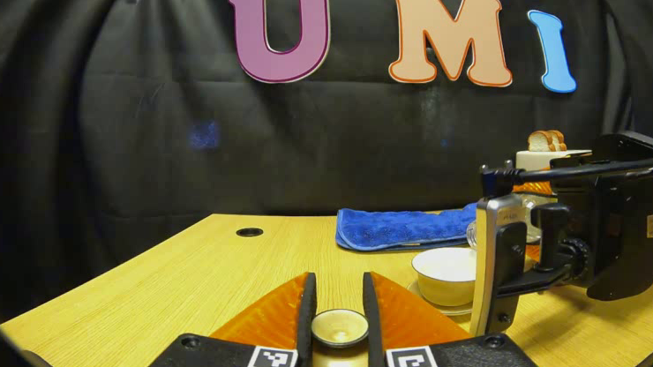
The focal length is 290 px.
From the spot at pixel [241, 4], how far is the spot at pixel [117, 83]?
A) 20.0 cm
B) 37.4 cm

B

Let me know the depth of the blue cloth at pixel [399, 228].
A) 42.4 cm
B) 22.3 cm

A

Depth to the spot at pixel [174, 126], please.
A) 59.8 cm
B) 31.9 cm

A

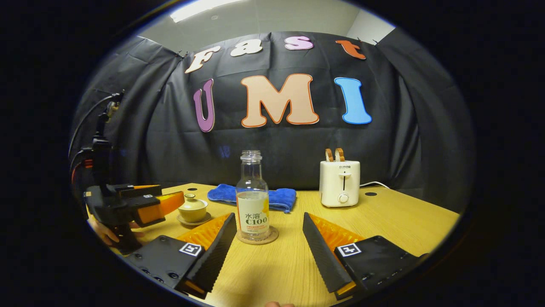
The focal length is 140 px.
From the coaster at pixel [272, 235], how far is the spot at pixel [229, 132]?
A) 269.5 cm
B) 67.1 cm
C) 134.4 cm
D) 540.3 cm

B

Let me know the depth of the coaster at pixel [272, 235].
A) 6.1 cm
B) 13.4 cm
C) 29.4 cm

C

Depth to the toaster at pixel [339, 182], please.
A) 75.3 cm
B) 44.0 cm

B

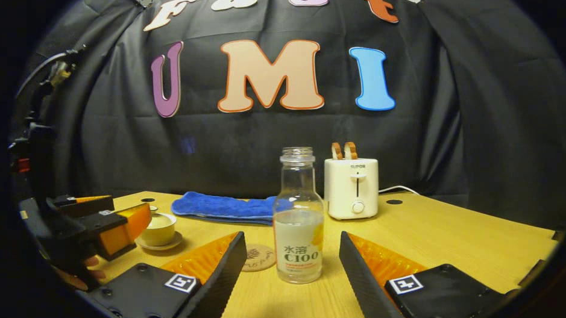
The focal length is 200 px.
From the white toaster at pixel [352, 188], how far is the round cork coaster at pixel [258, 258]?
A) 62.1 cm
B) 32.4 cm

B

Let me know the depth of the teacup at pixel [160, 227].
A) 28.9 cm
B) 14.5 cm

A

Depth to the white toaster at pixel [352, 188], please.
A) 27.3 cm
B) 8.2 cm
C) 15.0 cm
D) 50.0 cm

D

